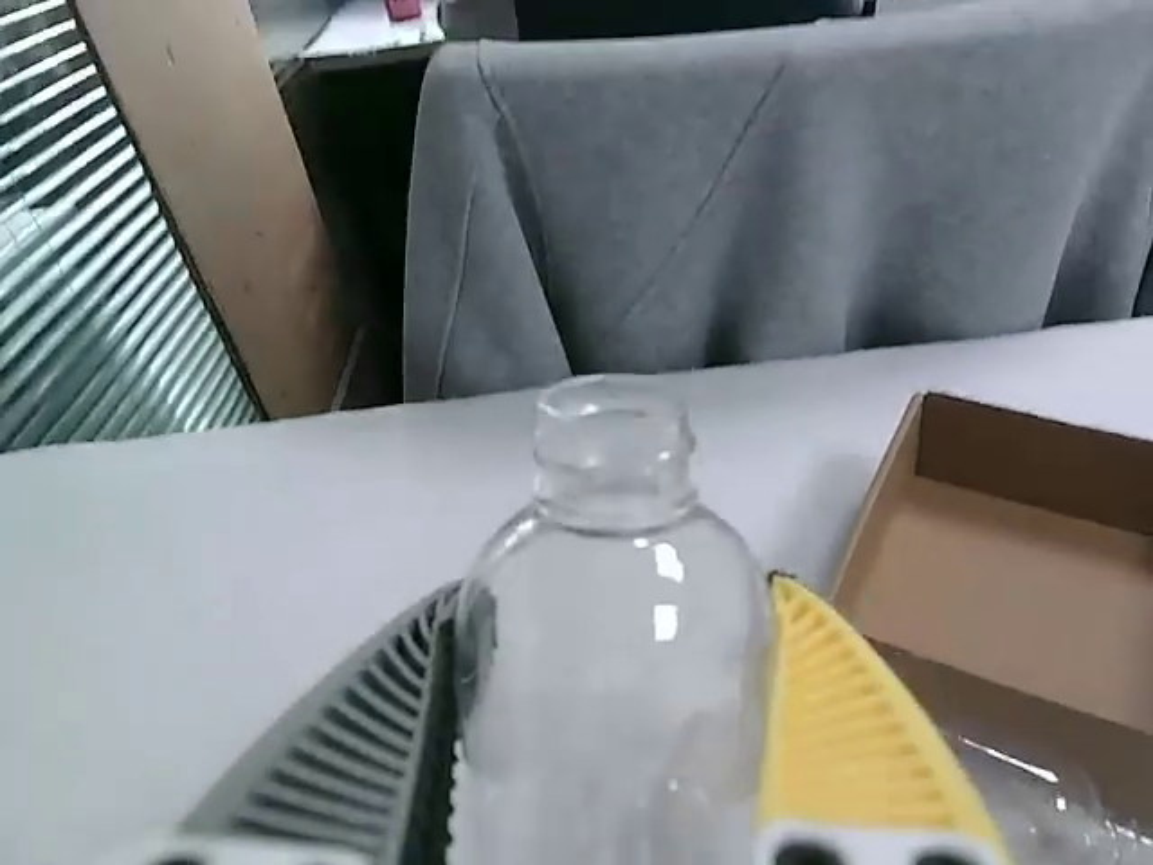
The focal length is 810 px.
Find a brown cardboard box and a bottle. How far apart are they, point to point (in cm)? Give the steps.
Brown cardboard box: pixel (998, 572), depth: about 37.1 cm
Bottle: pixel (615, 622), depth: about 12.2 cm
Difference across the image: about 18.8 cm
Depth difference = 37.1 - 12.2 = 24.9 cm
Straight-line distance = sqrt(difference across the image^2 + depth difference^2) = sqrt(18.8^2 + 24.9^2) = 31.2 cm
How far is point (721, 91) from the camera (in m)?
0.426
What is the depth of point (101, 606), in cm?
42.5
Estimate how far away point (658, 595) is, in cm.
12.4
